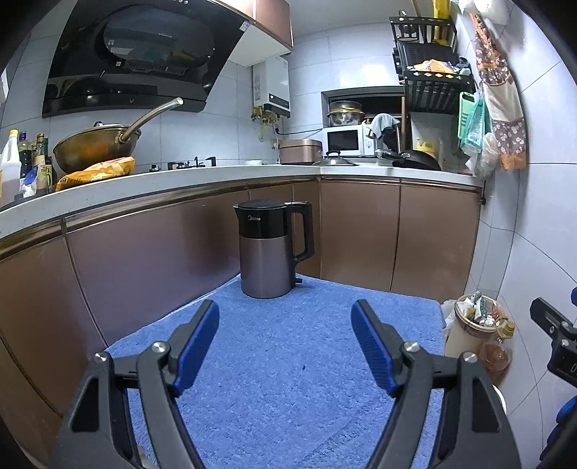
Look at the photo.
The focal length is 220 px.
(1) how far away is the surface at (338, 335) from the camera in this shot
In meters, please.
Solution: The depth is 0.408 m.
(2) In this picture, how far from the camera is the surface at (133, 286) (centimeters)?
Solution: The surface at (133, 286) sits about 39.9 cm away.
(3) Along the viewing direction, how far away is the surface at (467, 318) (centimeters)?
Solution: Around 63.5 cm.
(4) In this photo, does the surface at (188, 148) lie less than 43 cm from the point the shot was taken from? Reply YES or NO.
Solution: NO
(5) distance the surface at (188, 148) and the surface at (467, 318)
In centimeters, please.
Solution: About 157.0 cm.
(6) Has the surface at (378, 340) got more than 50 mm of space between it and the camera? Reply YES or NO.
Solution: YES
